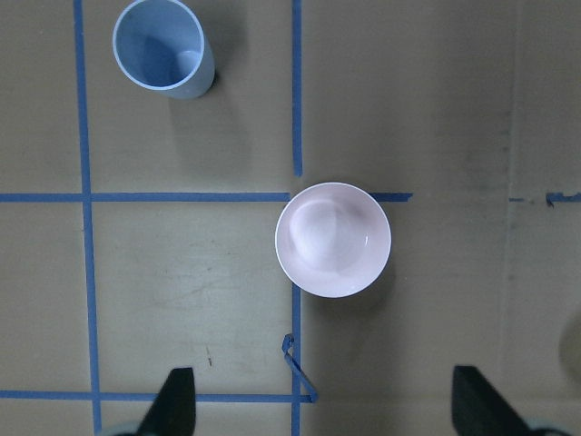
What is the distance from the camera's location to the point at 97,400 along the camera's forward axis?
0.503m

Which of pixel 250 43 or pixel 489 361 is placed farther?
pixel 489 361

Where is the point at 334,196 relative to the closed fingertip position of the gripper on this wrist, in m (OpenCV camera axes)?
(0.032, -0.081, 0.294)

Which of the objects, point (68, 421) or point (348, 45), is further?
point (68, 421)

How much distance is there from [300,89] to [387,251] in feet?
0.651

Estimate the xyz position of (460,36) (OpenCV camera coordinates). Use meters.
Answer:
(0.179, -0.194, 0.451)

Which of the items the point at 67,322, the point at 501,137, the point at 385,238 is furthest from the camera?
the point at 67,322

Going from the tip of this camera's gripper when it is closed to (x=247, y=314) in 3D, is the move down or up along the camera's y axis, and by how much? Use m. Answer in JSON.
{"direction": "down", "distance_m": 0.055}

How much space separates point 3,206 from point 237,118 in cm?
28.8

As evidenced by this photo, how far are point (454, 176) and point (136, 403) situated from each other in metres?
0.457

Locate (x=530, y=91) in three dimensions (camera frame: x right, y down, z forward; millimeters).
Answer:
(257, -137, 456)

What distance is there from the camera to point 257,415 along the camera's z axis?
50.2 centimetres

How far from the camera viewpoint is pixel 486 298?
481 millimetres

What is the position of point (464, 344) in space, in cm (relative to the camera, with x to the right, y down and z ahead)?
(19.7, 14.8, 48.8)

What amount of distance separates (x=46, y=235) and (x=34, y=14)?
0.245 m

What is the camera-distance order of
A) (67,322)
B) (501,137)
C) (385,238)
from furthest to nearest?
1. (67,322)
2. (501,137)
3. (385,238)

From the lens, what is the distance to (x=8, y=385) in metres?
0.503

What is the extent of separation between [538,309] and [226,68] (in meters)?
0.446

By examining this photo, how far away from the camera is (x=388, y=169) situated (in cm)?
46.8

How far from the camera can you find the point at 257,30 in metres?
0.454

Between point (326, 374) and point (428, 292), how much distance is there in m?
0.153

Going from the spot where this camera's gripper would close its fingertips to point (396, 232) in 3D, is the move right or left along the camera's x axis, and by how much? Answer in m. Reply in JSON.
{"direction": "right", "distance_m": 0.103}

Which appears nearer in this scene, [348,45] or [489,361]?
[348,45]

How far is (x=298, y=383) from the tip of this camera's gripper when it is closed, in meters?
0.364

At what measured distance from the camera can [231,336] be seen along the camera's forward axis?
49.2 cm

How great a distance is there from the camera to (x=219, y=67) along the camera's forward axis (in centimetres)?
46.0

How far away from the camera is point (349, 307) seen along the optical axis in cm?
48.6
